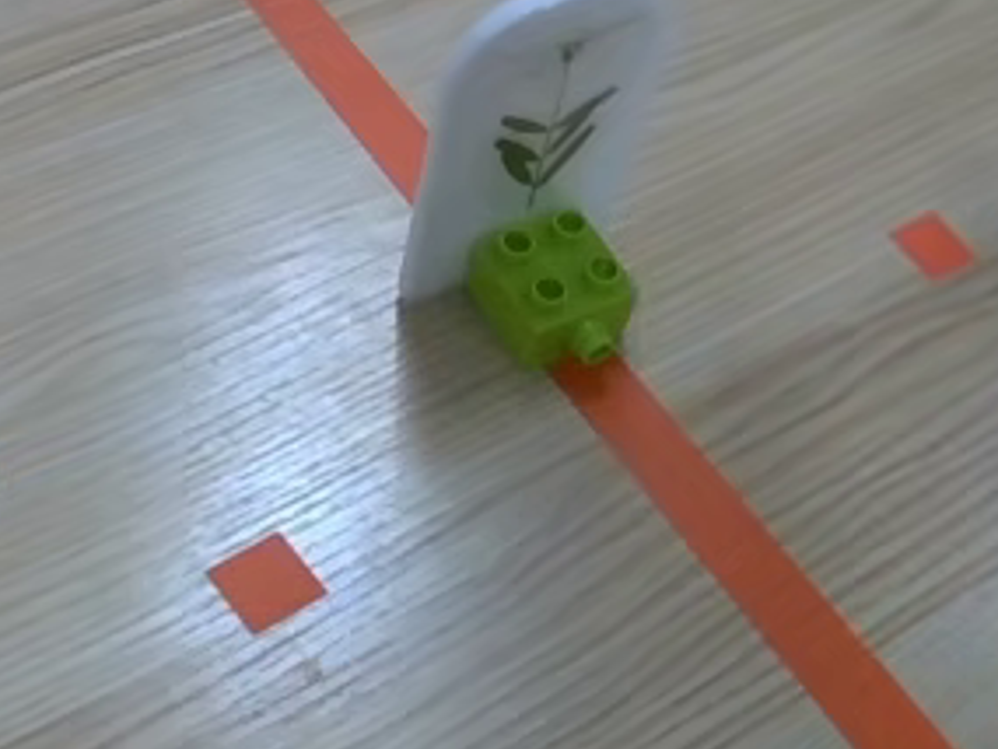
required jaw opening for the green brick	3.4 cm.
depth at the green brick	34.3 cm.
